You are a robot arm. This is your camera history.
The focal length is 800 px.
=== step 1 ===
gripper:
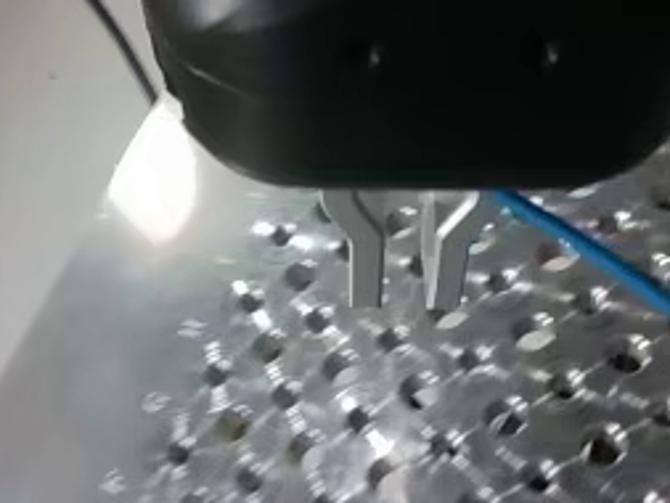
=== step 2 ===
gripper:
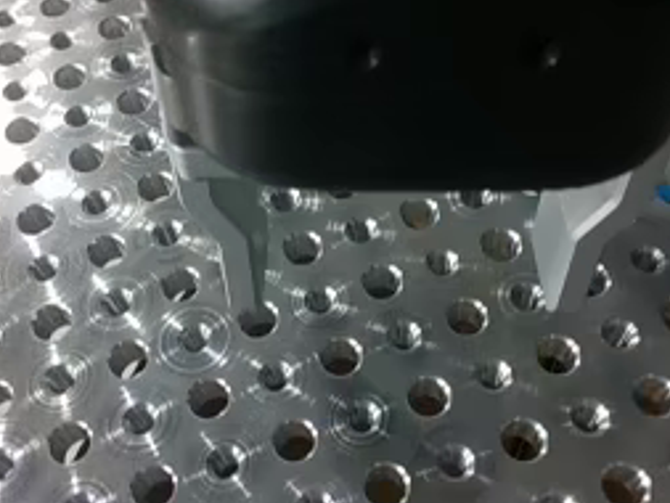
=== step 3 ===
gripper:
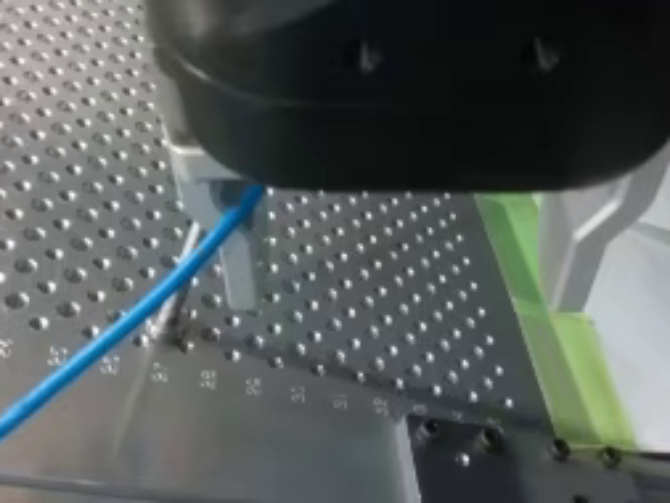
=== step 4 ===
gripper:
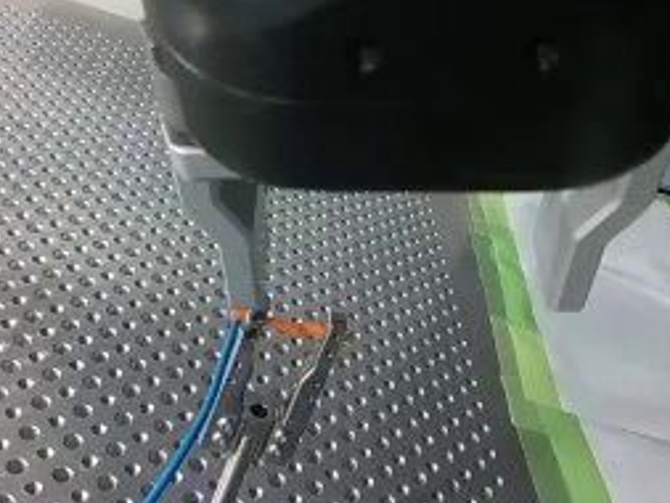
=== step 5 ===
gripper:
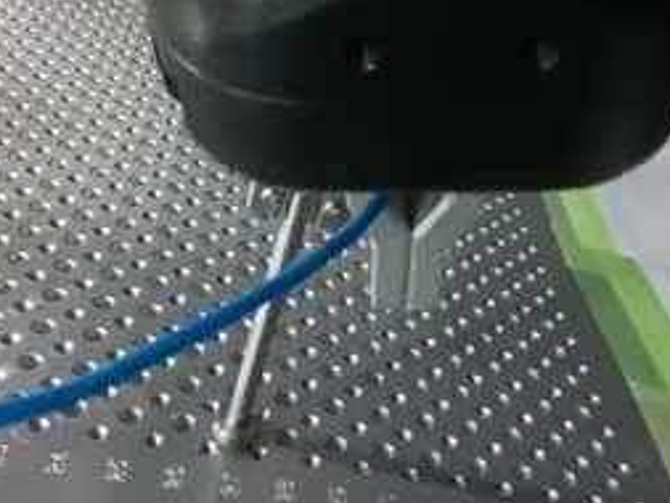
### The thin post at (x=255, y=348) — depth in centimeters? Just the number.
28.3

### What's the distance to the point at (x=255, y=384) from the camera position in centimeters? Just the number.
29.4

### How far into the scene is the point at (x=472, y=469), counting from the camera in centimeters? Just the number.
32.7

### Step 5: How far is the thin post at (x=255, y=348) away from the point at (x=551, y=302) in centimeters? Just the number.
21.5

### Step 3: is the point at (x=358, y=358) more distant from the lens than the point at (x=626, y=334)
No.

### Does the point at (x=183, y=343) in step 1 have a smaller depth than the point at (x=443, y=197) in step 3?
Yes.

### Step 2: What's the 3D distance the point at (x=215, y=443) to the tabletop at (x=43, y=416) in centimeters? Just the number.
3.7

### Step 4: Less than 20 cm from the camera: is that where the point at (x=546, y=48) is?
Yes.

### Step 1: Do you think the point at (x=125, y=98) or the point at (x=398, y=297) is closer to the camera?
point at (x=398, y=297)

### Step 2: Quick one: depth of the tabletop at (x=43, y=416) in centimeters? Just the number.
16.7

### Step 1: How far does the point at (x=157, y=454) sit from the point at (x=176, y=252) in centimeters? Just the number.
5.6

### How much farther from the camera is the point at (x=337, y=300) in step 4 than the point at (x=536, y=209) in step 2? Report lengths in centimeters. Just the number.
36.4

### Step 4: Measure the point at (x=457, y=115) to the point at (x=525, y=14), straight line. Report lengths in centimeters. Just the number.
1.3

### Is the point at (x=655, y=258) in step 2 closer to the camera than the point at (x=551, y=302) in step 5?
Yes.

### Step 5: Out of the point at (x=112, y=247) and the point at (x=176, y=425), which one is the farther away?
point at (x=112, y=247)

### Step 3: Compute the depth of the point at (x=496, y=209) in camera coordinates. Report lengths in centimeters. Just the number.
51.9

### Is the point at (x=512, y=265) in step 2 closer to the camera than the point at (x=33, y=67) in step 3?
Yes.

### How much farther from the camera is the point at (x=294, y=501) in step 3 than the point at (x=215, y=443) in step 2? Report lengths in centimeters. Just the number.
14.9

